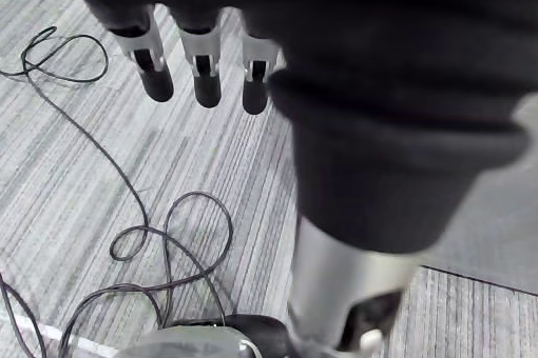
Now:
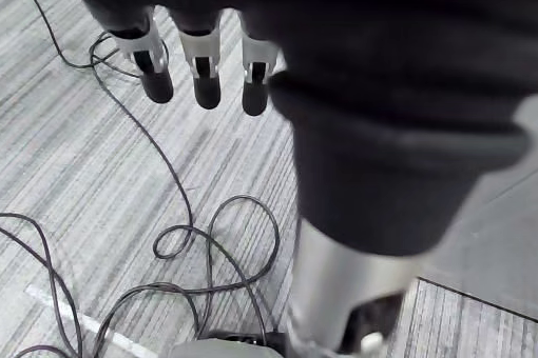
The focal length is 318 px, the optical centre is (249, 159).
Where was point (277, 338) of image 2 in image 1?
[236, 319]
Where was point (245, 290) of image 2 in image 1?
[203, 280]
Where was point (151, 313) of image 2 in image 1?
[113, 314]
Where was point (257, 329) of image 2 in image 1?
[217, 313]
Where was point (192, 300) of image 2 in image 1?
[153, 297]
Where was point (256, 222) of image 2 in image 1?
[210, 216]
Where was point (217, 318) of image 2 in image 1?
[179, 310]
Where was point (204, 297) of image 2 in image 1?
[164, 292]
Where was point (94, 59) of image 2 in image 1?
[27, 65]
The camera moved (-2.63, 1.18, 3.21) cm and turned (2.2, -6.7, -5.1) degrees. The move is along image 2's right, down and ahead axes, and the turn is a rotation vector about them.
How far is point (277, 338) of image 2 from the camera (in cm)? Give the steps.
Same point in image 1: (236, 319)
Lens distortion: small
Corrected for the turn = (236, 319) rotated by (-2.2, 6.7, 5.1) degrees = (258, 334)
Shift in x = 258 − 277 = -19 px
Pixels from centre = 258 − 249 = 9 px
Depth = (focal length × move right − pixels from centre × move ahead) / shift = (318 × (-2.63) − 9 × 3.21) / (-19) = (-836.34 − 28.89) / (-19) = -865.23 / (-19) = 45.5 cm
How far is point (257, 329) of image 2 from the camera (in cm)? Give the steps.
Same point in image 1: (217, 313)
Lens distortion: small
Corrected for the turn = (217, 313) rotated by (-2.2, 6.7, 5.1) degrees = (240, 325)
Shift in x = 240 − 257 = -17 px
Pixels from centre = 240 − 249 = -9 px
Depth = (focal length × move right − pixels from centre × move ahead) / shift = (318 × (-2.63) − (-9) × 3.21) / (-17) = (-836.34 − (-28.89)) / (-17) = -807.45 / (-17) = 47.5 cm
